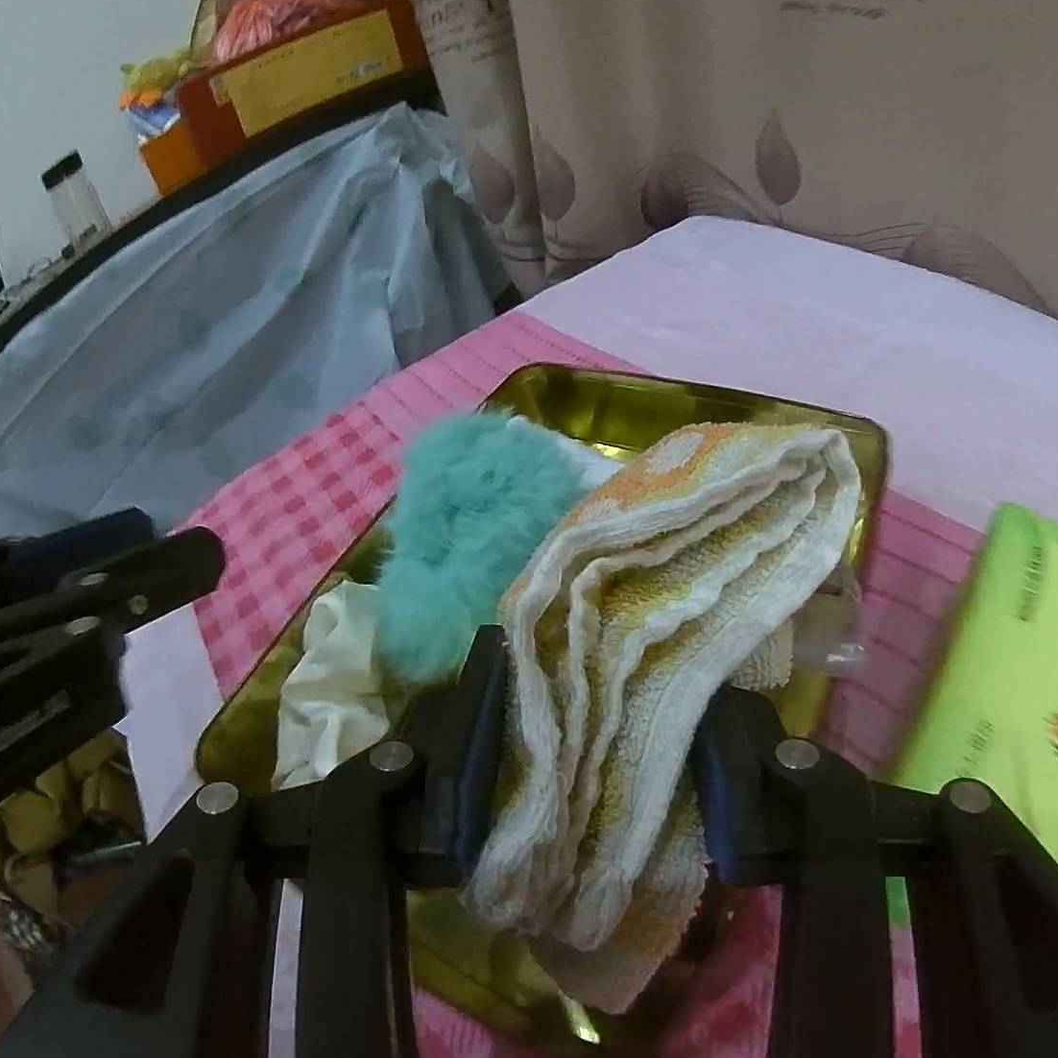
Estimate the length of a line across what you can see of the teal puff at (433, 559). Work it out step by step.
Physical span ~ 8.0 cm
Edge pixels: (378, 638), (528, 424)
Span in the image = sqrt((528 - 378)**2 + (638 - 424)**2) = 261 px
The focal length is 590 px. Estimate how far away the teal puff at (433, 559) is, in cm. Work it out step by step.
Distance = focal length * physical span / span in the image = 590 * 8.0 / 261 = 18.1 cm
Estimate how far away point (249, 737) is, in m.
0.18
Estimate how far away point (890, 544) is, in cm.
22.8
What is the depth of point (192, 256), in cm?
56.8
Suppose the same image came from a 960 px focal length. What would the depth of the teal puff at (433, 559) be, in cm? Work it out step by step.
Distance = focal length * physical span / span in the image = 960 * 8.0 / 261 = 29.4 cm
